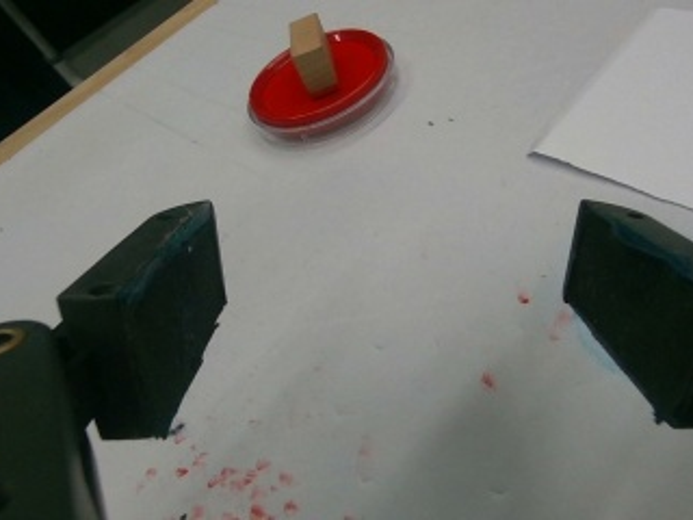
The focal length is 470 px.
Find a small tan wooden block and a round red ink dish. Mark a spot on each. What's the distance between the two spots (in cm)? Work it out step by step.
Small tan wooden block: pixel (310, 55), depth ≈ 21.1 cm
Round red ink dish: pixel (291, 115), depth ≈ 22.3 cm
Offset in the image plane ≈ 2.6 cm
Depth offset = 22.3 - 21.1 = 1.2 cm
Distance = √(offset in the image plane² + depth offset²) = √(2.6² + 1.2²) = 2.9 cm
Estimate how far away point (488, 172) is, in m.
0.18
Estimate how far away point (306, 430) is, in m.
0.14
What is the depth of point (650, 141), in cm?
16.9
